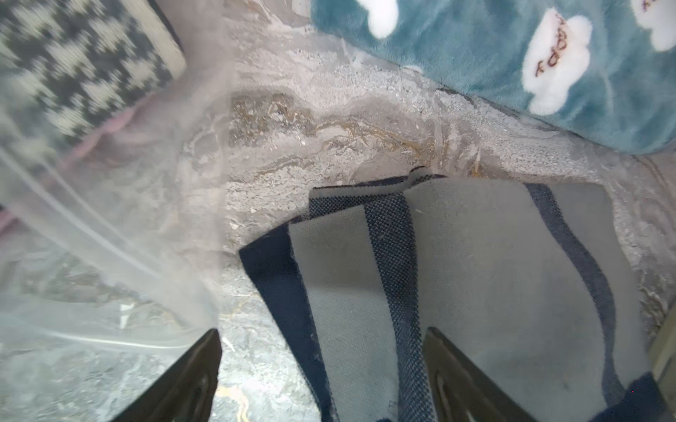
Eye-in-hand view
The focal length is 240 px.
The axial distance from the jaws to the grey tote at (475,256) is 0.055 metres.
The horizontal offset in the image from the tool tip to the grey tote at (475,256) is 0.091 metres right.
